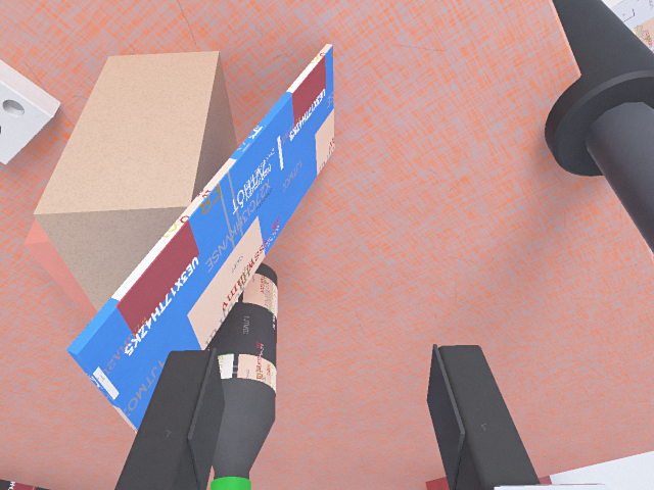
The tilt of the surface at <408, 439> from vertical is 90°.
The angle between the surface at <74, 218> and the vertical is 90°.
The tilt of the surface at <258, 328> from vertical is 0°.
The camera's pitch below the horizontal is 41°.
